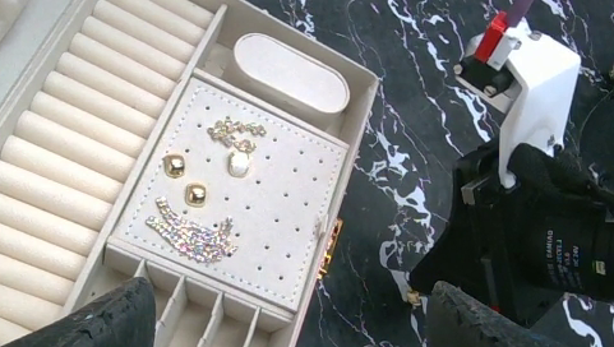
From this vantage point, how far off is the point at (166, 251)?
A: 25.9 cm
B: 13.0 cm
=> A
what is distance between the point at (19, 311) and the point at (458, 281)
A: 24.1 cm
B: 94.6 cm
C: 38.0 cm
D: 60.0 cm
=> A
What's the distance to the point at (67, 341) from the camera position?
A: 4.7 cm
B: 9.4 cm
=> B
How far is the point at (395, 175) away from the point at (110, 4)?
A: 23.1 cm
B: 15.3 cm
=> A
